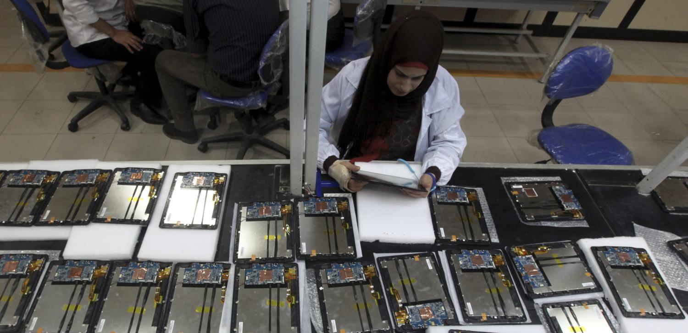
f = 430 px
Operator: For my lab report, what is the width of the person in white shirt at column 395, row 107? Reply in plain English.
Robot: The estimated width of the person in white shirt at column 395, row 107 is 0.52 m.
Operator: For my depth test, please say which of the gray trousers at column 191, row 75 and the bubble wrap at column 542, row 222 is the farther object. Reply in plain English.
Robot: Of the pair the gray trousers at column 191, row 75 and the bubble wrap at column 542, row 222, the one farther out is the gray trousers.
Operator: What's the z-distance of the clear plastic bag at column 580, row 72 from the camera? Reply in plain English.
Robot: The clear plastic bag at column 580, row 72 is at a depth of 2.03 m.
